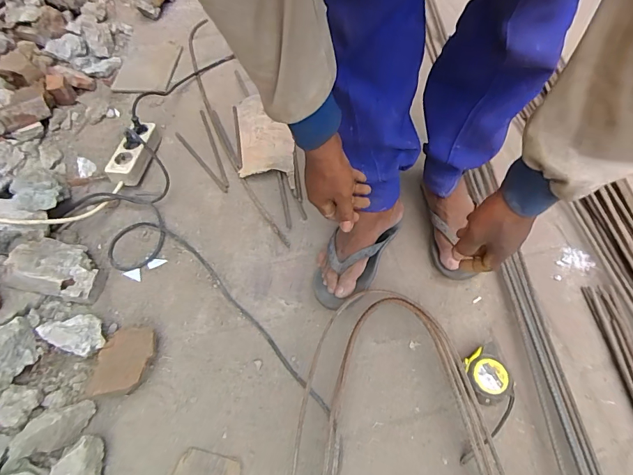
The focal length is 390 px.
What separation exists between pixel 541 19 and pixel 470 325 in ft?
1.502

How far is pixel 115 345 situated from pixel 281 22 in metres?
0.552

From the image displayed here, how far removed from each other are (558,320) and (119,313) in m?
0.756

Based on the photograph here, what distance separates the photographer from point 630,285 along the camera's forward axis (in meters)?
0.655

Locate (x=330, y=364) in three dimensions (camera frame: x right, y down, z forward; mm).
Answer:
(22, 208, 637)

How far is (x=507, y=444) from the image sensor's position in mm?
582

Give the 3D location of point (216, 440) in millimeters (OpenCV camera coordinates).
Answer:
(-151, 307, 592)

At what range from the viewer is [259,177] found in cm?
83.5

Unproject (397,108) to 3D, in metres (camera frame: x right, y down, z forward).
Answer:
(0.111, -0.178, 0.540)

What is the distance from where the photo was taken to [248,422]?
1.985 feet

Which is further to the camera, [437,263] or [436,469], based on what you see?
[437,263]

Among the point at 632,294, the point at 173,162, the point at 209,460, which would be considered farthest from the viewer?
the point at 173,162

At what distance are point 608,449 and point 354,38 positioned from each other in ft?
2.196

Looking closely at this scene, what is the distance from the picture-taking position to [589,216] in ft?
2.378

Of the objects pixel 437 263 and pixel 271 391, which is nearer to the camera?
pixel 271 391

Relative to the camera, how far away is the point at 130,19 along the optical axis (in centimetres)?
112.5

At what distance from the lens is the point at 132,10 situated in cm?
114.0

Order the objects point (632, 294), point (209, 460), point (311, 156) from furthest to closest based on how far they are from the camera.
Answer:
point (632, 294), point (209, 460), point (311, 156)

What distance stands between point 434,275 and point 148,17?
3.505ft

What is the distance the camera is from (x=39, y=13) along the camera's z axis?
103.7 centimetres

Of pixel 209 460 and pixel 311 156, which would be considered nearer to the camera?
pixel 311 156

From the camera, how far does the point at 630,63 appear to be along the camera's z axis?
0.836 feet

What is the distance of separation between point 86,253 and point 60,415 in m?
0.279
